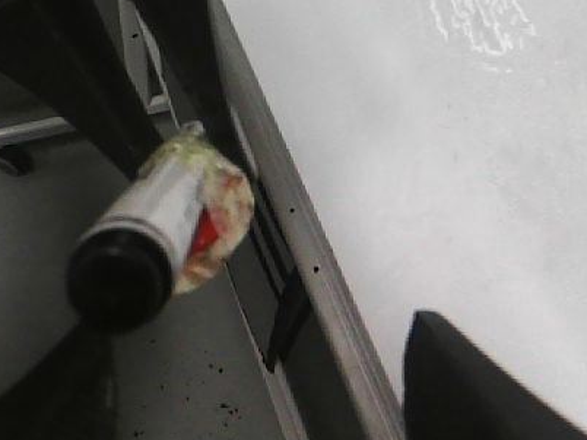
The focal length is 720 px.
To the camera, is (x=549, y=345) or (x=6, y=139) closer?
(x=549, y=345)

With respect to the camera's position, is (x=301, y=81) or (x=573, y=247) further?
(x=301, y=81)

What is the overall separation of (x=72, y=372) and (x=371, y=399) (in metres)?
0.249

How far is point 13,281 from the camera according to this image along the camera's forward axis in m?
1.223

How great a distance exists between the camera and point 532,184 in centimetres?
30.1

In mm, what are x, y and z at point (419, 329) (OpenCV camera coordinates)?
(18, 16, 108)

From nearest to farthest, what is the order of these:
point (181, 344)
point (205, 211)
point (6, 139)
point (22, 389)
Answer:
point (22, 389), point (205, 211), point (181, 344), point (6, 139)

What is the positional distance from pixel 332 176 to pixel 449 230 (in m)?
0.065

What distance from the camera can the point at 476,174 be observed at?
0.315 metres

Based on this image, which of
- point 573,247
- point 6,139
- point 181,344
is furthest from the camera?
point 6,139

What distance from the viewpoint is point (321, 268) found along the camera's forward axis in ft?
1.124

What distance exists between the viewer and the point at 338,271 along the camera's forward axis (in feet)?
1.122

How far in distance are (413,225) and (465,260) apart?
2.8 cm

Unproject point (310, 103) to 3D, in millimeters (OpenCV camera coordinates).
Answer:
(9, -60, 365)

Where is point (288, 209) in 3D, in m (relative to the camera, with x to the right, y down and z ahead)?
(-0.003, -0.005, 0.354)

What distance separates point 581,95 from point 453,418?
23.4 cm

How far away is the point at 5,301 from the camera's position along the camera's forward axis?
1.210 m

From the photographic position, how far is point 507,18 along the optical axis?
1.031 feet

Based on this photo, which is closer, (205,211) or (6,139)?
(205,211)

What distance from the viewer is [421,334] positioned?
0.106 metres

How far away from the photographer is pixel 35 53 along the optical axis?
0.155 metres

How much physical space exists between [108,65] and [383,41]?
7.96 inches

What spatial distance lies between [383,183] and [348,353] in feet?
0.259
